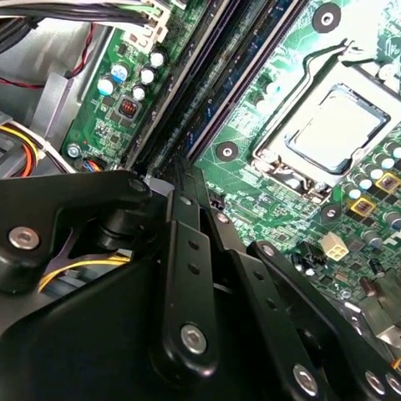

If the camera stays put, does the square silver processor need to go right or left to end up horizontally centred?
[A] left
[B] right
[A]
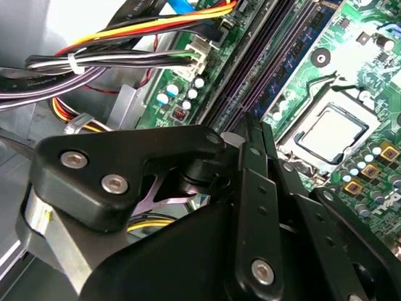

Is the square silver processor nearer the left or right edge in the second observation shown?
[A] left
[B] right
[B]
